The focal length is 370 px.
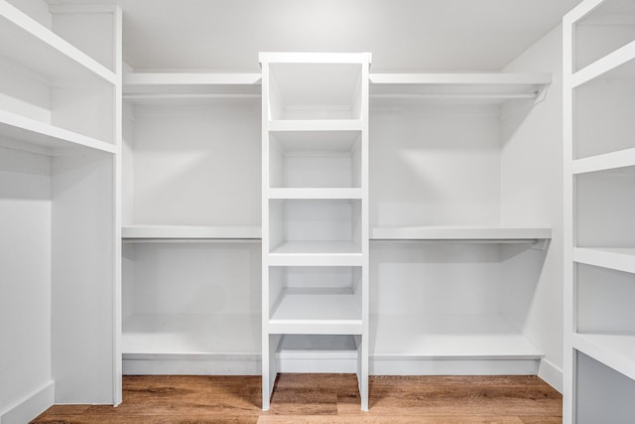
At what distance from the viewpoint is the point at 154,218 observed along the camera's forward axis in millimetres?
2490

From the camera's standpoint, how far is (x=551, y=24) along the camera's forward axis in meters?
1.87

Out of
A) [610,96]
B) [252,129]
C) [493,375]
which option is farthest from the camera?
[252,129]

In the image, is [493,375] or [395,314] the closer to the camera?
[493,375]

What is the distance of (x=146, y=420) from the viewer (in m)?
1.63

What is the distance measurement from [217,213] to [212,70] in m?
0.96

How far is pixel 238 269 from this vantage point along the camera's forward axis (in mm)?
2521

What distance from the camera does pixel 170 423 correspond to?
1612 mm

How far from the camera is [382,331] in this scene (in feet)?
7.43

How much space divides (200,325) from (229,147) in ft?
3.87

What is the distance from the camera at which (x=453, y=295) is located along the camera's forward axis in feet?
8.27

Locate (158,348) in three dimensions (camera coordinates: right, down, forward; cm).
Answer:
(-89, 76, 205)

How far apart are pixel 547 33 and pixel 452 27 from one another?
54cm

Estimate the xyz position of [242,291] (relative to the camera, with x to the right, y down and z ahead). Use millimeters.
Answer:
(-512, 543, 2518)

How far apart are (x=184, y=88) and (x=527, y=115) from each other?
1971 mm

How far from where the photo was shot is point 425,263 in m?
2.53

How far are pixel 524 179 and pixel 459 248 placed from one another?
61 centimetres

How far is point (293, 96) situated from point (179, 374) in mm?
1752

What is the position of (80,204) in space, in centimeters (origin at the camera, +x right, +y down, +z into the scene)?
(-111, -4, 172)

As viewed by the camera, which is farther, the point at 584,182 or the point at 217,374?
the point at 217,374

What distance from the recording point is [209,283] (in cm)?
252

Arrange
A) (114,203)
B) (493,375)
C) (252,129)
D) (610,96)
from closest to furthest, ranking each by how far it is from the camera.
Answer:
1. (610,96)
2. (114,203)
3. (493,375)
4. (252,129)

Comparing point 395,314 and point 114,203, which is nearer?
point 114,203
